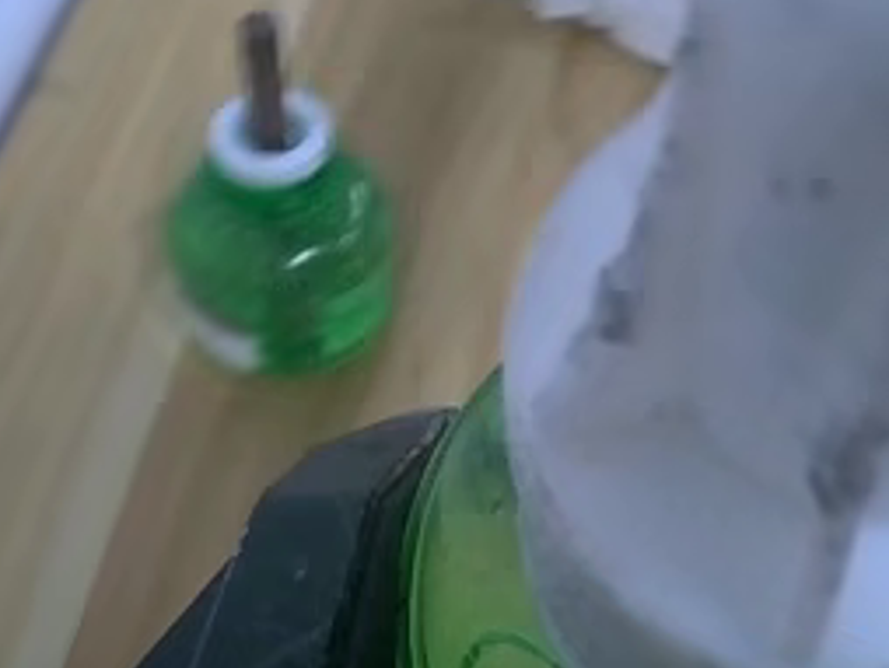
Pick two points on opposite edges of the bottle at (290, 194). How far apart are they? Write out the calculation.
True size ≈ 3.7 cm
Endpoints: (180, 194), (383, 194)
Apparent size = 383 - 180 = 203 px
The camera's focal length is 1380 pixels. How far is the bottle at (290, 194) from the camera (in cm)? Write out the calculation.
Distance from the camera = focal length * true size / apparent size = 1380 * 3.7 / 203 = 25.2 cm
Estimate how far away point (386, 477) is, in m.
0.08
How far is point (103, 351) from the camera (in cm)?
27.8
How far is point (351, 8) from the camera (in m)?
0.34
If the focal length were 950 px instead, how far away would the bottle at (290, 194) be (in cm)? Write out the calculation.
Distance from the camera = focal length * true size / apparent size = 950 * 3.7 / 203 = 17.3 cm
